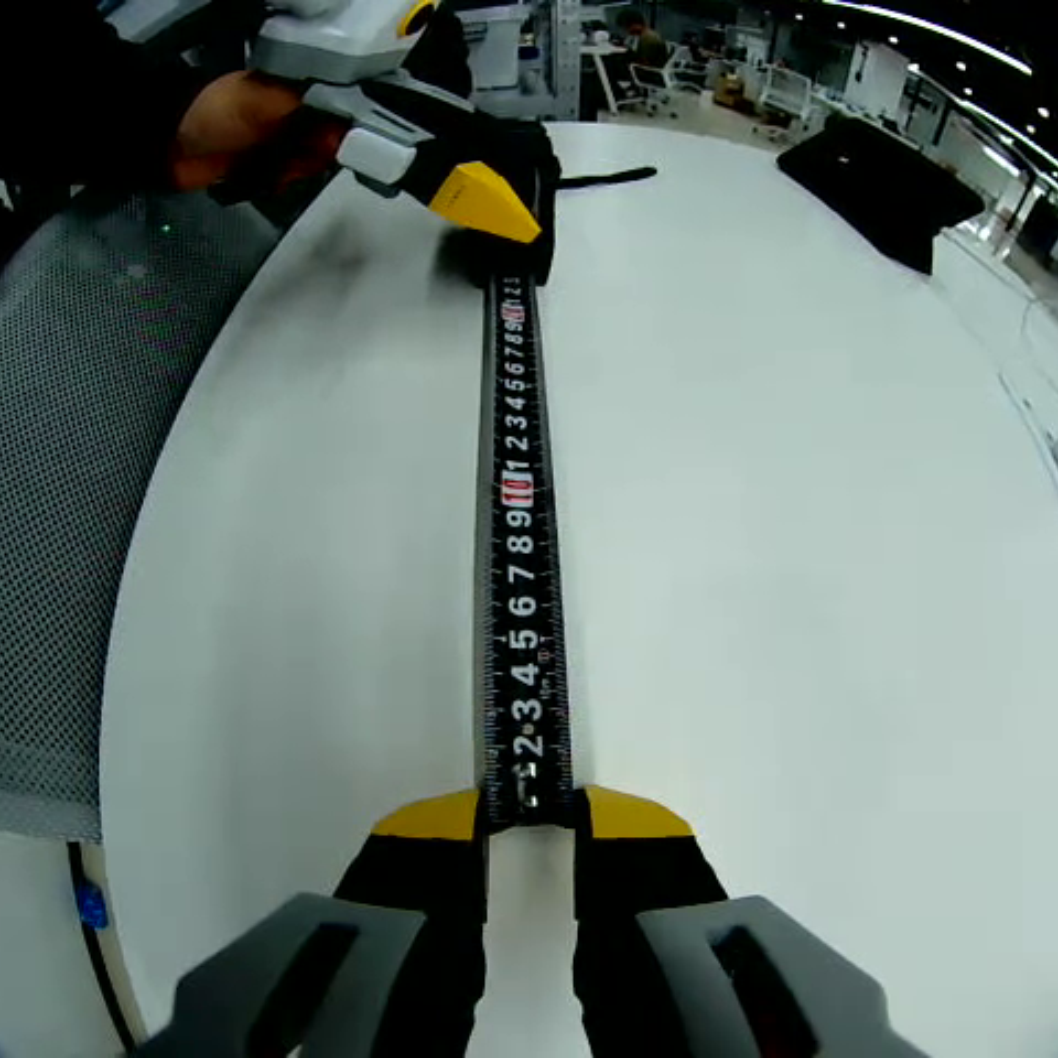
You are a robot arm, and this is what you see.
(1) How much jaw opening does the black tape measure at column 525, row 732 require in cm?
Solution: 2.2cm
(2) i need the depth for the black tape measure at column 525, row 732
Use cm.
Solution: 11.3cm
